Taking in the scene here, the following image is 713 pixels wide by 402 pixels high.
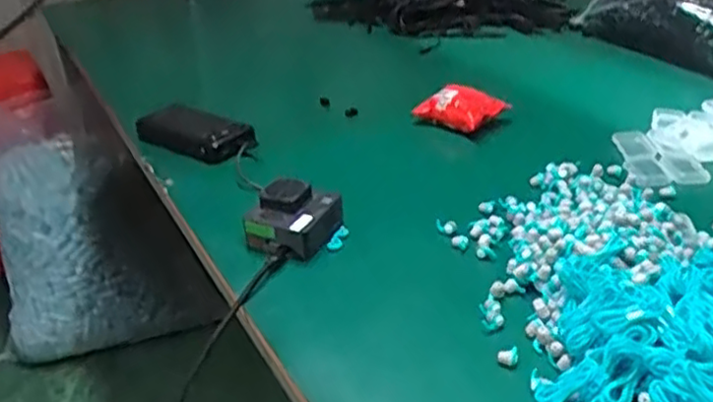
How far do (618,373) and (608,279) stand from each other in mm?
79

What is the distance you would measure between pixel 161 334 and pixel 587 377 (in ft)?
4.313

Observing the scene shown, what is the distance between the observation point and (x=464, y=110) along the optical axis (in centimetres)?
85.4

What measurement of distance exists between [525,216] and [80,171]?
0.992 m

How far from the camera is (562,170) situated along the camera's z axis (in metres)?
0.743

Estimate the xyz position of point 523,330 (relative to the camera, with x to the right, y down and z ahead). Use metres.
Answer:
(0.131, 0.102, 0.534)

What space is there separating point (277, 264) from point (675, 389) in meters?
0.348

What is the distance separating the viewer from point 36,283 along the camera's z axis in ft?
5.089

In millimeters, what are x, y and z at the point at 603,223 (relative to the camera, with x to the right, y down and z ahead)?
(215, 19, 592)

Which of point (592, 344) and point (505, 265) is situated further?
point (505, 265)

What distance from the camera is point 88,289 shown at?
1.509 meters

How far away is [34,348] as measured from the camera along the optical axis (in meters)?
1.627

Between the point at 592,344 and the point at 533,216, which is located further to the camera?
the point at 533,216

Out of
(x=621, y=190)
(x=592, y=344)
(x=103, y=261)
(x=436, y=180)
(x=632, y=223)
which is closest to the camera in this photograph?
(x=592, y=344)

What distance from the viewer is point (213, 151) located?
0.844 m

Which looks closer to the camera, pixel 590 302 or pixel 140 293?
pixel 590 302

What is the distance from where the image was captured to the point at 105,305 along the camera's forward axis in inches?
60.25

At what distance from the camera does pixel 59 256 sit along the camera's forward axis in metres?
1.472

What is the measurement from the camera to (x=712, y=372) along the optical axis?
42.4 cm

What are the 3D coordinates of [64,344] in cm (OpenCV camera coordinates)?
(-67.5, 33.1, 156.8)

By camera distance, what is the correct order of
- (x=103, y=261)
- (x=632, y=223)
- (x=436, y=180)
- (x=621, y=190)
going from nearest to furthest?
(x=632, y=223), (x=621, y=190), (x=436, y=180), (x=103, y=261)

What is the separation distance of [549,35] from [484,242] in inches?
27.43

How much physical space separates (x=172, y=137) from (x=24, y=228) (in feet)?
2.347
